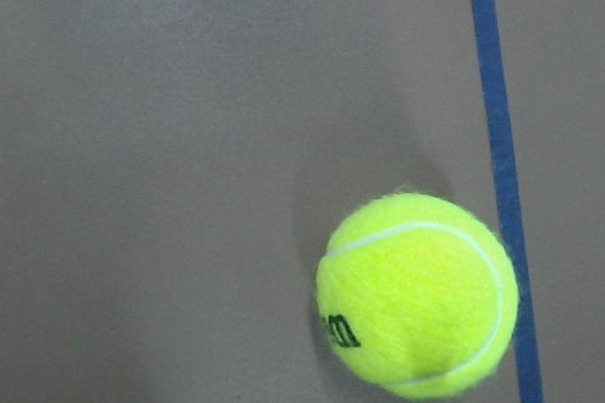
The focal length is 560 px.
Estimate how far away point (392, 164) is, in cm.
23.1
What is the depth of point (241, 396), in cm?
22.8
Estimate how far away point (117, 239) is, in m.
0.224
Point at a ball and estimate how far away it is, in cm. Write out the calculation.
Location: (418, 288)
Edges: (327, 252), (510, 340)
Size in pixels = sqrt((510 - 327)**2 + (340 - 252)**2) = 203 px
Real size ~ 6.3 cm
Depth = focal length * real size / size in pixels = 560 * 6.3 / 203 = 17.4 cm
